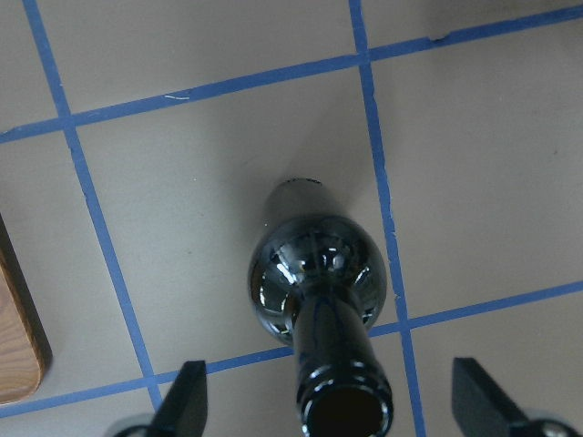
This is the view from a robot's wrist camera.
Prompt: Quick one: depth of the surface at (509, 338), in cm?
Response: 39.9 cm

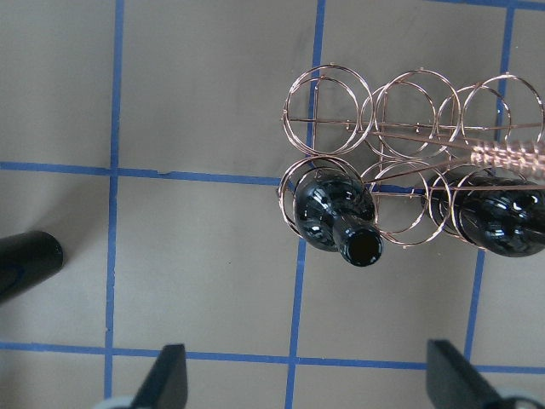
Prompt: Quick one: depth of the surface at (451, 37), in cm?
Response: 47.8 cm

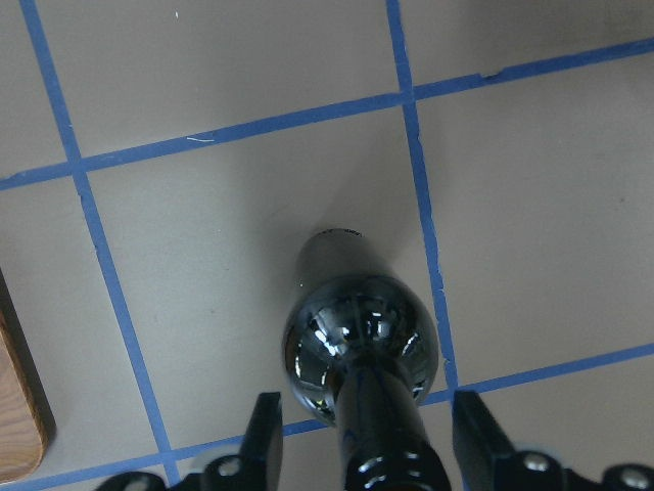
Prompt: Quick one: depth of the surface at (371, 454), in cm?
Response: 12.7 cm

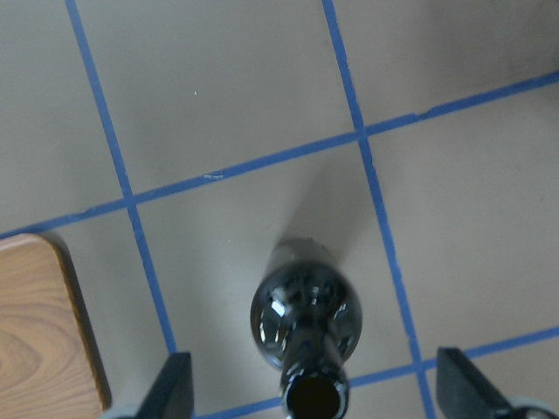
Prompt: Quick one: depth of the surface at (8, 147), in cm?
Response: 41.1 cm

